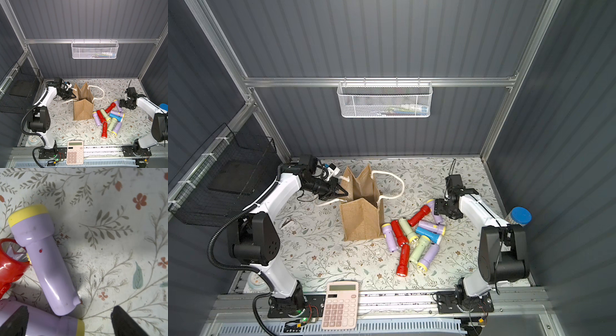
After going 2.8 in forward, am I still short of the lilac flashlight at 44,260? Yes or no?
No.

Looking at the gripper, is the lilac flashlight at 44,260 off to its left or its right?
Left, that's it.

